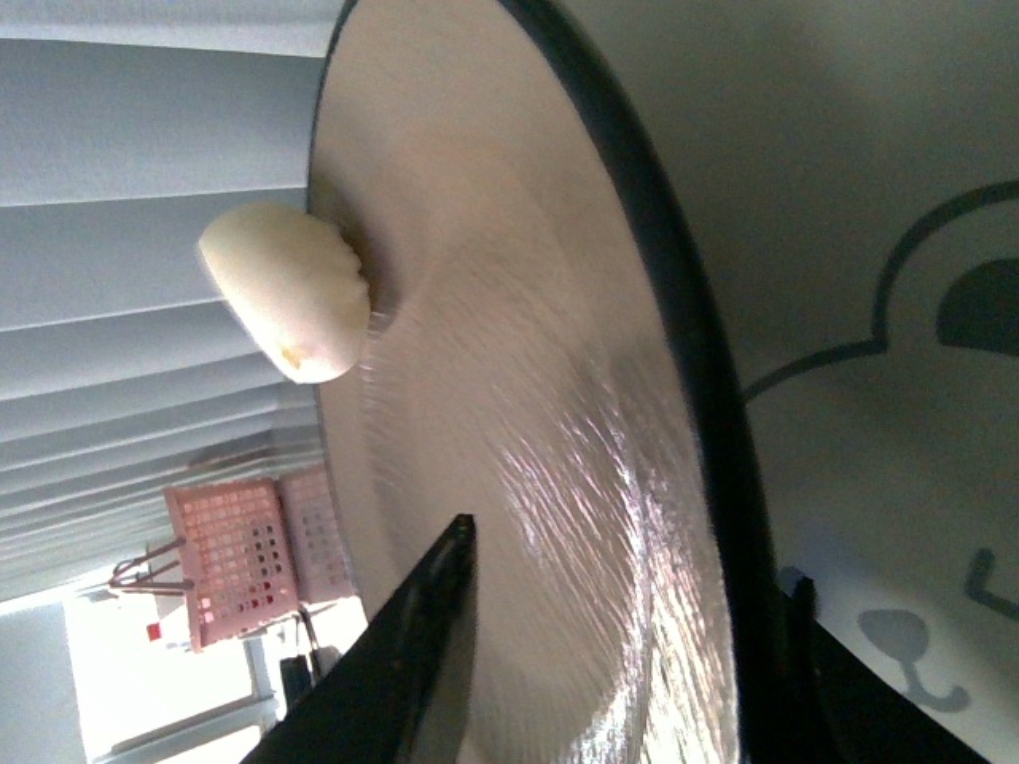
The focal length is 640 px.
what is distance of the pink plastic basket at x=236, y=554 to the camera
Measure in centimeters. Approximately 98.3 cm.
